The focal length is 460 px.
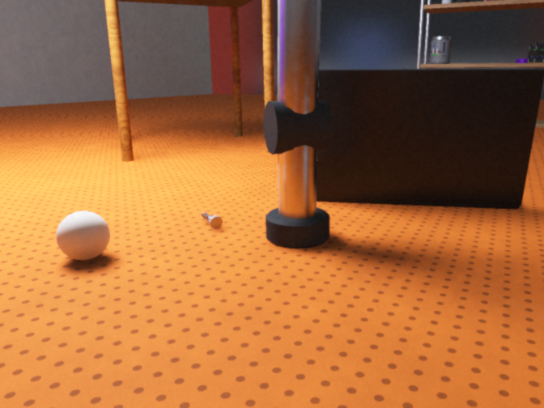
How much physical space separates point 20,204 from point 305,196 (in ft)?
1.709

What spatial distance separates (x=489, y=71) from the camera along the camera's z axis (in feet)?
2.122

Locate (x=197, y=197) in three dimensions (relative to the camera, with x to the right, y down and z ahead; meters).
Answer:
(-0.132, -0.011, 0.829)

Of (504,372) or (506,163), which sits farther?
(506,163)

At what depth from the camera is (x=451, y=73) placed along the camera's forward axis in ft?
2.163

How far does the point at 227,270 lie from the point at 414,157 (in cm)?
37.2

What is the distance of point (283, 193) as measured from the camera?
57.9cm

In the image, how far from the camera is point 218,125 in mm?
2049

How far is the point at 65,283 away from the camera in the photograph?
1.631 feet

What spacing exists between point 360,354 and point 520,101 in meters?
0.498

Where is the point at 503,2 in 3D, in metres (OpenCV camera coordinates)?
(0.931, -0.808, 1.788)

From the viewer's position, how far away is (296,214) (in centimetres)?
57.8

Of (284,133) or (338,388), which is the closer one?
(338,388)

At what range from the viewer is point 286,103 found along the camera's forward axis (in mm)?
542

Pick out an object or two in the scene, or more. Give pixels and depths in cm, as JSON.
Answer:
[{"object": "bolt", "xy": [213, 221], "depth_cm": 65.1}, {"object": "laptop", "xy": [428, 136], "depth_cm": 70.2}, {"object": "ball", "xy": [82, 235], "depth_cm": 53.0}]

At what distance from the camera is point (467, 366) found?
333 millimetres

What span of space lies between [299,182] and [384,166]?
0.744ft

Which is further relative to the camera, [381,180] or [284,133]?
[381,180]
